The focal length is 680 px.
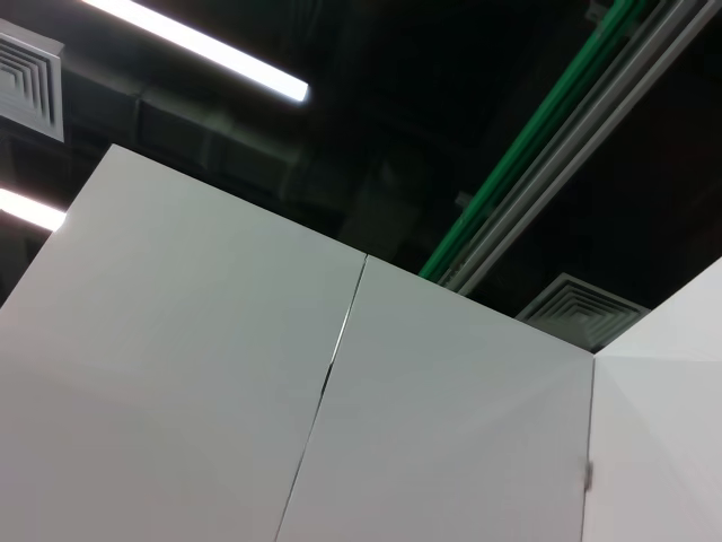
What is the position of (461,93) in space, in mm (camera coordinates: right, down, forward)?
(287, -553, 2110)

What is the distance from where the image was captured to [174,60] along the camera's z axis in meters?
2.31

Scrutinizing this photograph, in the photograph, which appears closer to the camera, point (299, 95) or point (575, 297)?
point (299, 95)

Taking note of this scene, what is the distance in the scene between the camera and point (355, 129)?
2342 mm

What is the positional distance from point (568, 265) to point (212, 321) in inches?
76.90

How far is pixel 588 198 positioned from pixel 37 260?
1.84 meters

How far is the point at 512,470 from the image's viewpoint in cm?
90.1

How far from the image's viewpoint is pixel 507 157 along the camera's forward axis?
2079 mm

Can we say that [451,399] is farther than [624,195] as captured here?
No

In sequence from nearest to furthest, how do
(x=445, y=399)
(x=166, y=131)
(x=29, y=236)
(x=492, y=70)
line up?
1. (x=445, y=399)
2. (x=492, y=70)
3. (x=166, y=131)
4. (x=29, y=236)

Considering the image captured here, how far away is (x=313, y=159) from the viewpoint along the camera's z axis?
2.51m

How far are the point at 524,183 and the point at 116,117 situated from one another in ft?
5.04

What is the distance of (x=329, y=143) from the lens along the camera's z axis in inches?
95.53

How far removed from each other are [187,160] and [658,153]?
1700 mm

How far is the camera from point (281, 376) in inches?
33.31

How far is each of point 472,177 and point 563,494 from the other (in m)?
1.58

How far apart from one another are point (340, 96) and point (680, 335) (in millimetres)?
1614

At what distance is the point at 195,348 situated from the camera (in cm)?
82.6

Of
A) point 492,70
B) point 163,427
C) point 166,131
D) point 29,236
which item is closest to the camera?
point 163,427

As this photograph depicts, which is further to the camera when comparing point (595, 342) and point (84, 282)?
point (595, 342)

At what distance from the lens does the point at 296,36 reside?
211.7 cm

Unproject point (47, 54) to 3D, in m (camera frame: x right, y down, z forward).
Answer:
(-1.087, -0.740, 2.340)

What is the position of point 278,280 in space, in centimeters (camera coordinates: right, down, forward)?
(-12.0, 1.0, 90.7)
